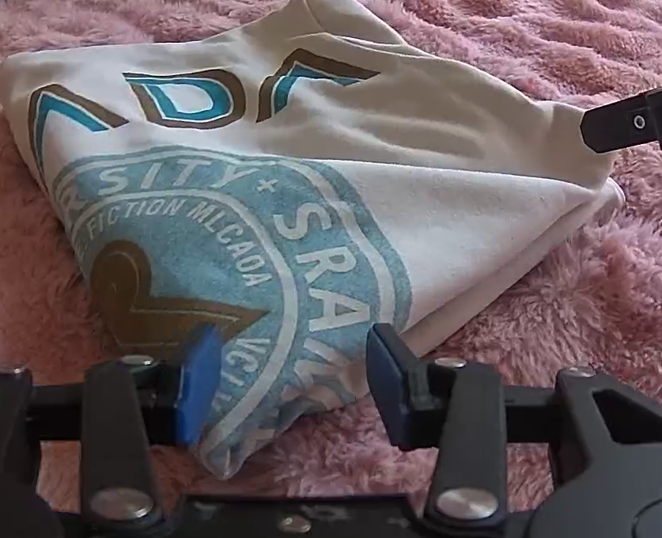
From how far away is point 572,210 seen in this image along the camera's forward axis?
217 millimetres

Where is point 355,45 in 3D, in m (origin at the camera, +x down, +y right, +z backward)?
(-0.128, 0.015, -0.321)

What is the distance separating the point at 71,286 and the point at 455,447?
193 mm

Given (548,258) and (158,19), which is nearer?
(548,258)

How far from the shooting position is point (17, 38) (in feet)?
1.426

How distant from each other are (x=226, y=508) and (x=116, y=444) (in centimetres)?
1.8

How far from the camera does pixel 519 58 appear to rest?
1.221 feet

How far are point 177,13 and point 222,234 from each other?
12.79 inches

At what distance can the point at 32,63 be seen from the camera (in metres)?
0.321

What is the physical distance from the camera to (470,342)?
7.91 inches

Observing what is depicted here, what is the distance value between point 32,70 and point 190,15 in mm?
160

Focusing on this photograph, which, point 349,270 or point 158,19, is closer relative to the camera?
point 349,270

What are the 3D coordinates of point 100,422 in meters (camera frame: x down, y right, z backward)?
(0.022, -0.032, -0.077)

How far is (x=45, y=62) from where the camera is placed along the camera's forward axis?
0.321m

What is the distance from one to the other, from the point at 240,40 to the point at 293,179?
0.200 meters

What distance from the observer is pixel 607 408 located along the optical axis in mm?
88

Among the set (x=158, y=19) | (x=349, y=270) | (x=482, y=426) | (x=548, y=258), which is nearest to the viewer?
(x=482, y=426)

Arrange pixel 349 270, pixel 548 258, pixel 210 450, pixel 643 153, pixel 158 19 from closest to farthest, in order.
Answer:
pixel 210 450 < pixel 349 270 < pixel 548 258 < pixel 643 153 < pixel 158 19

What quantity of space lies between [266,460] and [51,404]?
0.303ft

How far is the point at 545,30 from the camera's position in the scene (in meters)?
0.408

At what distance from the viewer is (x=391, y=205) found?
20.8cm

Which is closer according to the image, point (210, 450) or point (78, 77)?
point (210, 450)

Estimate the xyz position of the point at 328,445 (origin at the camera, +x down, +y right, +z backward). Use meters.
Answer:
(0.053, 0.000, -0.171)
